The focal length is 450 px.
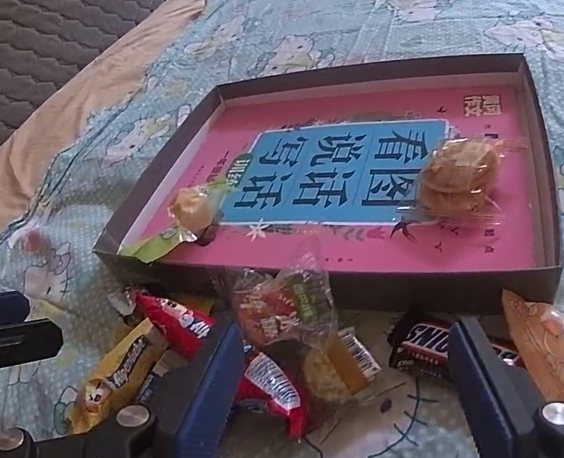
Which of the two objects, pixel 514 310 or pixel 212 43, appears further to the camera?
pixel 212 43

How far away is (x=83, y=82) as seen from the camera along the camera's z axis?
66.3 cm

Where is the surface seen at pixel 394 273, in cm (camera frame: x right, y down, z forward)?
(5.4, 2.2, 21.0)

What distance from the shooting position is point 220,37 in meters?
0.623

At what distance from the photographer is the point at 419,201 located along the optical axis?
0.279 m

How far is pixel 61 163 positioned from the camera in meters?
0.483

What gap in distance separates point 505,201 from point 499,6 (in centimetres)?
33.7

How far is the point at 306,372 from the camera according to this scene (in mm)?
208

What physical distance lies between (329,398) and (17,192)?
0.501 meters

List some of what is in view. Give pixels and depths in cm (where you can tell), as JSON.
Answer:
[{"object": "clear crinkled packet", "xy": [289, 301]}, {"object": "Snickers", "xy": [423, 344], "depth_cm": 19.9}]

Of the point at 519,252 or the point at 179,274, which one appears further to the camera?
the point at 179,274

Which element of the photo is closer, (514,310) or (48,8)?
(514,310)

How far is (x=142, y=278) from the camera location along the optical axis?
1.004 feet

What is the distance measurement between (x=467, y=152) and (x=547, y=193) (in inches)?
2.19

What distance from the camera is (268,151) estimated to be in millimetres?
379

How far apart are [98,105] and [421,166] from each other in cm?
49.3

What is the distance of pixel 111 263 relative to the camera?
30.9cm

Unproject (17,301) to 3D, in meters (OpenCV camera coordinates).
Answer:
(-0.162, 0.044, 0.233)
